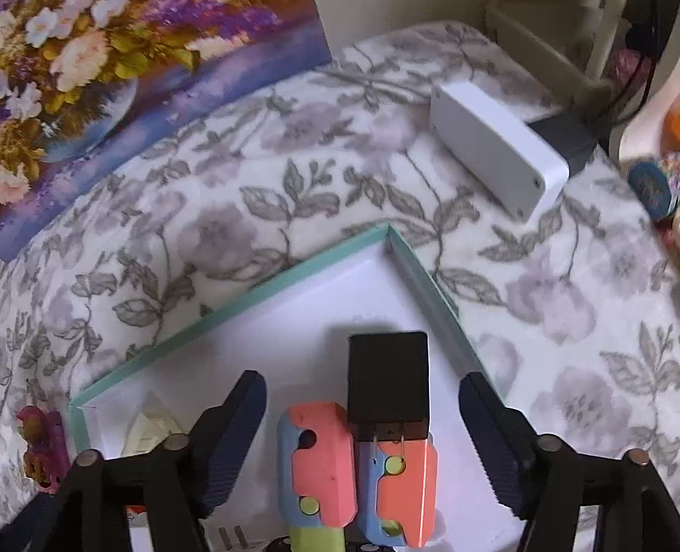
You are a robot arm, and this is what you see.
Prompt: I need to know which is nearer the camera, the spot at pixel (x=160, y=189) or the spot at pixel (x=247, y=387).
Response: the spot at pixel (x=247, y=387)

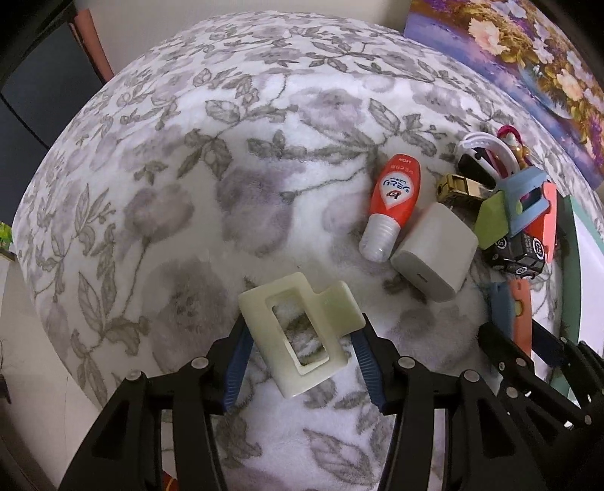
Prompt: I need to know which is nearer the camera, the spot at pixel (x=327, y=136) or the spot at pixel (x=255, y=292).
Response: the spot at pixel (x=255, y=292)

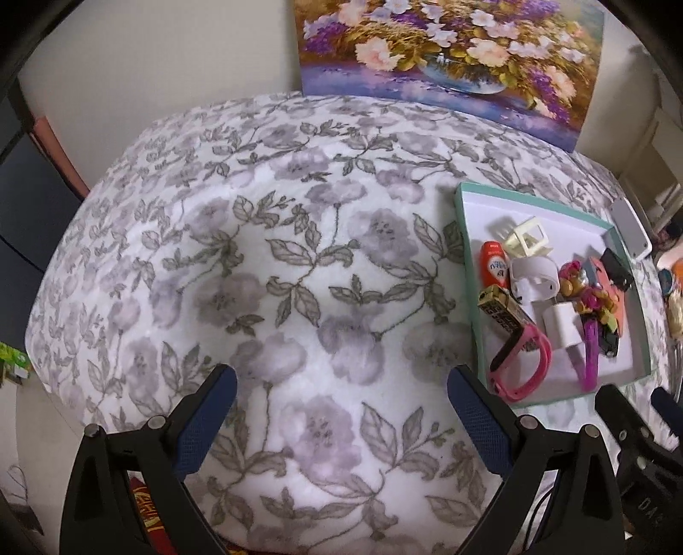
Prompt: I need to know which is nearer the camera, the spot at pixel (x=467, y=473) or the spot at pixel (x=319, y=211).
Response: the spot at pixel (x=467, y=473)

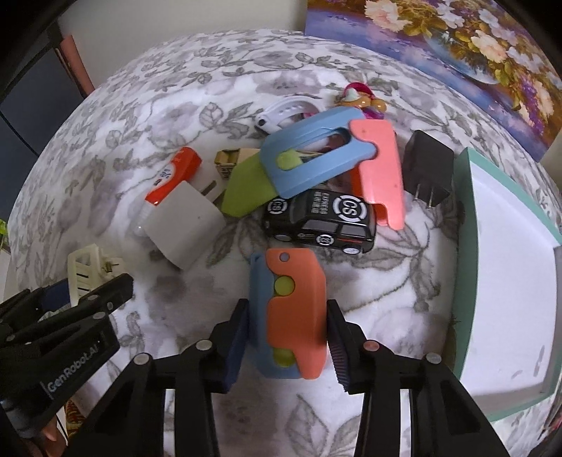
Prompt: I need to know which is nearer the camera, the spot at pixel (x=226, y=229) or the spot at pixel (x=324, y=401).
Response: the spot at pixel (x=324, y=401)

